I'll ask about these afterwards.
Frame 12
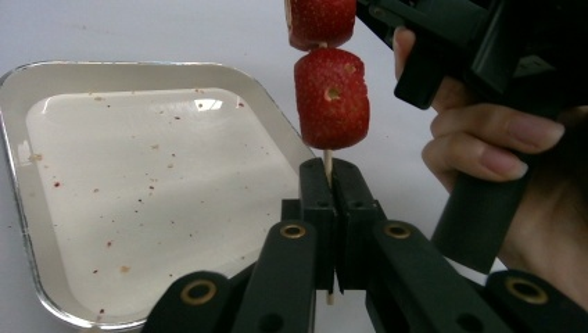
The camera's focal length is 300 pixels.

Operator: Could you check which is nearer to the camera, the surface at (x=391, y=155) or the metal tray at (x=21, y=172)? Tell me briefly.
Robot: Going with the metal tray at (x=21, y=172).
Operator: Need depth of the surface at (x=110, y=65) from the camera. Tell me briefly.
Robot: 18.1 centimetres.
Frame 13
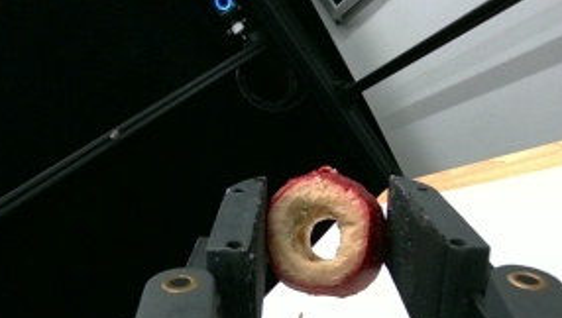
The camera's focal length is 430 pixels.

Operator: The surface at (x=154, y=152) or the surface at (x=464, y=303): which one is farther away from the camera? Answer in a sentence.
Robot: The surface at (x=154, y=152) lies farther out.
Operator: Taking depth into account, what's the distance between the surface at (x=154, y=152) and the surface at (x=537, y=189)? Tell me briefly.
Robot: Approximately 110.8 centimetres.
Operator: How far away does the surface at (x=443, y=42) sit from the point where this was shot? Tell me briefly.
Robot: 119.5 centimetres from the camera.
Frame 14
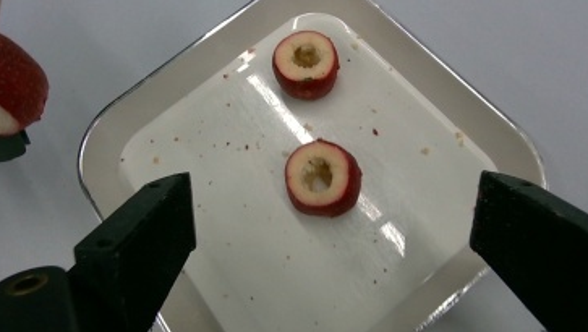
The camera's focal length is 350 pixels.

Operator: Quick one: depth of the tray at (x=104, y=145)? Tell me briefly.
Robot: About 16.3 centimetres from the camera.
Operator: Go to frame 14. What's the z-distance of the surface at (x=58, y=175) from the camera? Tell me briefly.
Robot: 17.4 centimetres, roughly.
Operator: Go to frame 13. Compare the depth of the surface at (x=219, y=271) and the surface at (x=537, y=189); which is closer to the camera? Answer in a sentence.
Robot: The surface at (x=219, y=271) is nearer.
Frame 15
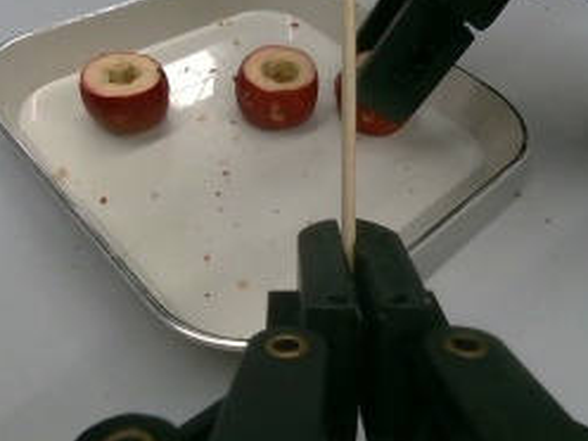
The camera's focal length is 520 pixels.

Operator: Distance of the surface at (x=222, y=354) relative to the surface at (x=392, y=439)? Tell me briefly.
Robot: Around 6.9 centimetres.
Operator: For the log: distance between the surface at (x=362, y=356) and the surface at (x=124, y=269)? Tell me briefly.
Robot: Around 7.0 centimetres.
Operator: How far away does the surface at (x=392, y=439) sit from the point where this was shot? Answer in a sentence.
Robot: It's roughly 7.5 centimetres from the lens.
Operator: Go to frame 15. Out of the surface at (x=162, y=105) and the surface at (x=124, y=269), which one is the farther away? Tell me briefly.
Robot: The surface at (x=162, y=105).
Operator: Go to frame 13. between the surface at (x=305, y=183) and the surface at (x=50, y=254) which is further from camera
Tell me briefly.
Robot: The surface at (x=50, y=254).
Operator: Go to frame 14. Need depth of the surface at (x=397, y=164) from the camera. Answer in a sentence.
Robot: The depth is 15.0 centimetres.
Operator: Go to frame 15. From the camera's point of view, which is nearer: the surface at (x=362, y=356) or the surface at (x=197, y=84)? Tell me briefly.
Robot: The surface at (x=362, y=356), by the look of it.
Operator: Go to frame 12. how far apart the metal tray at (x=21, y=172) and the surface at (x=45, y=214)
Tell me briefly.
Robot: ~2.0 centimetres
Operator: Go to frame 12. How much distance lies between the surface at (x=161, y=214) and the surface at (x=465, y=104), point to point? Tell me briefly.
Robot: ~15.4 centimetres
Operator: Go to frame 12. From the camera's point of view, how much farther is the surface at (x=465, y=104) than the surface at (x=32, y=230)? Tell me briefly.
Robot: 2.4 centimetres.
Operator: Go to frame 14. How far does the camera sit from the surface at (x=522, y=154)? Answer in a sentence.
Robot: The depth is 13.2 centimetres.
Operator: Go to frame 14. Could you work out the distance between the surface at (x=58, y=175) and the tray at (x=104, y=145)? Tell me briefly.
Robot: 3.4 centimetres
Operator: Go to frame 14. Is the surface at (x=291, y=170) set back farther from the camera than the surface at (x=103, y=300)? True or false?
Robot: True
